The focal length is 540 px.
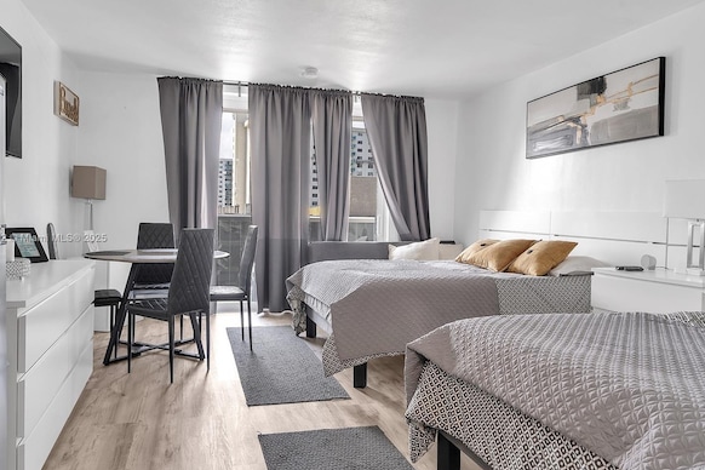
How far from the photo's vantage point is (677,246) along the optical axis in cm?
364

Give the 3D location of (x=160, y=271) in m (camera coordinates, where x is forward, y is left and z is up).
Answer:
(4.50, 1.60, -0.31)

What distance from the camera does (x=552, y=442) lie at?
1.49 meters

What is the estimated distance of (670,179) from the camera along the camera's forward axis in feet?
12.2

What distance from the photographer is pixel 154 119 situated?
5.53m

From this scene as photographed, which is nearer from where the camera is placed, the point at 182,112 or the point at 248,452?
the point at 248,452

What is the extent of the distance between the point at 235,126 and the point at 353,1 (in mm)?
2873

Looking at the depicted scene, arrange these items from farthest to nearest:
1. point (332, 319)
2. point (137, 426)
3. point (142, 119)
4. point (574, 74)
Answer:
point (142, 119)
point (574, 74)
point (332, 319)
point (137, 426)

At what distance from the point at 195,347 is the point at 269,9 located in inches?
102

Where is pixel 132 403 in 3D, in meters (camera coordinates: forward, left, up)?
(2.98, 1.22, -0.93)

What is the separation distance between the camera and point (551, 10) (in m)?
3.66

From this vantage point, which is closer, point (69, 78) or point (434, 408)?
point (434, 408)

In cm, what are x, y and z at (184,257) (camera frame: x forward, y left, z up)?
(333, 104, -14)

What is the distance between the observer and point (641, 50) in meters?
3.97

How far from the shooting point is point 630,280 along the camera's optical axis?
3.32 metres

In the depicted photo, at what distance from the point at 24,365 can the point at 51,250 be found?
8.42 ft

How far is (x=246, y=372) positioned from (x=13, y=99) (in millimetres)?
2215

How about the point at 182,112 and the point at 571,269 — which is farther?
the point at 182,112

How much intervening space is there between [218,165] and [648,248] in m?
3.97

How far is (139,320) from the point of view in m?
5.35

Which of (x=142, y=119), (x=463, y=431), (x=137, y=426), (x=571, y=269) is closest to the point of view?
(x=463, y=431)

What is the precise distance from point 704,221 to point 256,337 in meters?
3.36

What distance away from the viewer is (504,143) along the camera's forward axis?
5.58m
